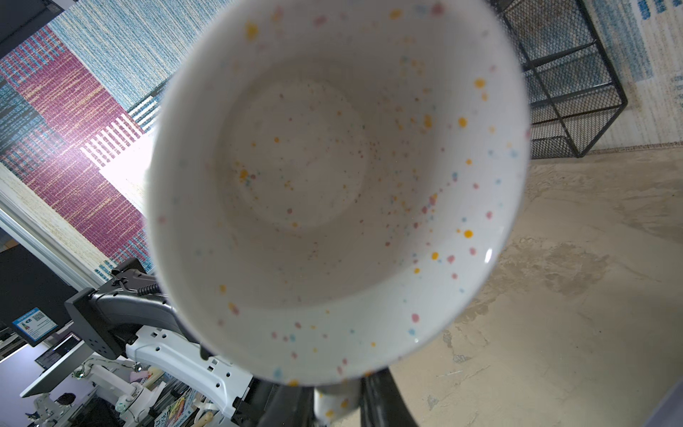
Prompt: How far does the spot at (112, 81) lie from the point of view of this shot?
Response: Approximately 57 centimetres.

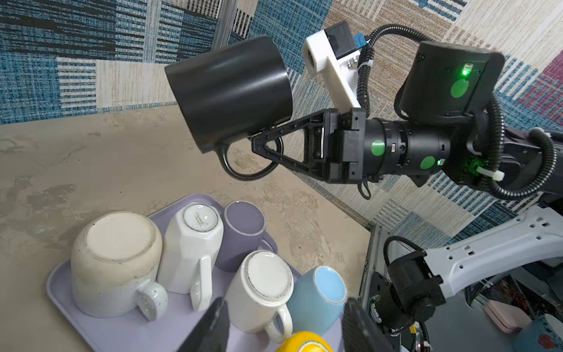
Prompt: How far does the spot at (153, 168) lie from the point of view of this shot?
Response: Approximately 51 centimetres.

